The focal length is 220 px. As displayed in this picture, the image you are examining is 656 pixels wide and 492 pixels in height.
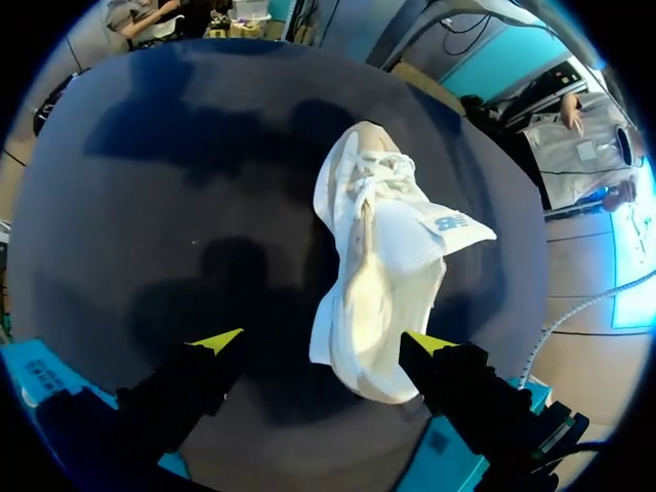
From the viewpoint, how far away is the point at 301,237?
236 mm

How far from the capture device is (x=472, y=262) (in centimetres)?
31.2

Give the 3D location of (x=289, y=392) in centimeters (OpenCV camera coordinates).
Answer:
(-4.3, 16.5, 21.4)

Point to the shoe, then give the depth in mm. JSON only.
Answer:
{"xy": [380, 267], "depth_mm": 128}

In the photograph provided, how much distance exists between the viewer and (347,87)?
0.280 meters

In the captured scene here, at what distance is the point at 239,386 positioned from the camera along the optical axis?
0.199m

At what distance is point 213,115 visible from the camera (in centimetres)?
21.8

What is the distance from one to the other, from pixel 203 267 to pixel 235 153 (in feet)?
0.448

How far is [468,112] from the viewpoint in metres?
1.616

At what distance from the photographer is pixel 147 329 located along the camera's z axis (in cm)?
17.5

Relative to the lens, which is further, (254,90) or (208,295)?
(254,90)

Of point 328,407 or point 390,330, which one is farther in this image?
point 328,407

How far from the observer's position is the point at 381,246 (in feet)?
0.421

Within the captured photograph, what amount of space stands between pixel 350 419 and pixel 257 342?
16.8 centimetres

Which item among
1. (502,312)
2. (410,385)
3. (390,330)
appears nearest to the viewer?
(410,385)

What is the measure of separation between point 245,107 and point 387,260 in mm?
270

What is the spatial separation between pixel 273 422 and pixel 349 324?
0.189m

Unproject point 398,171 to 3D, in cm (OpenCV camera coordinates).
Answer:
(6.0, -6.6, 16.4)
